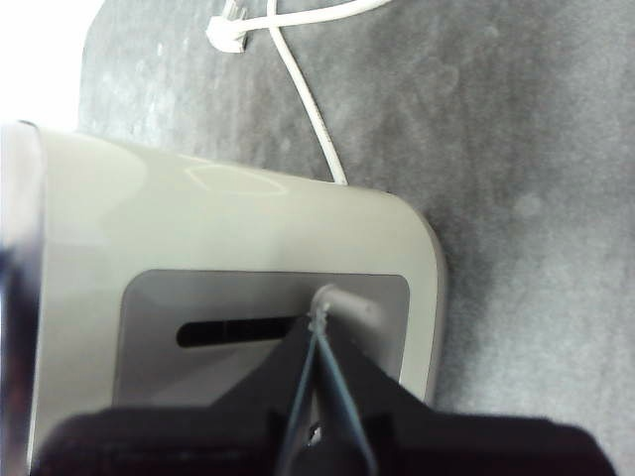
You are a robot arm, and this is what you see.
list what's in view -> toaster-like appliance, white cord, dark gripper, grey surface
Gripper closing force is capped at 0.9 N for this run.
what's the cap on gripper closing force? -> The closing force is capped at 0.9 N.
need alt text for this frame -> A dark gripper reaches toward the slotted grey panel of a cream appliance on a mottled grey surface.
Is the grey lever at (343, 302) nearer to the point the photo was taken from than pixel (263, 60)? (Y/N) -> Y
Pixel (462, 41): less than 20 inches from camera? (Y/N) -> Y
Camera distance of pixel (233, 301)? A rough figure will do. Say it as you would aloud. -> five inches
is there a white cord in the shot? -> yes, near the top
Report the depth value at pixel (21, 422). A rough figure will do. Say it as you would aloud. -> four inches
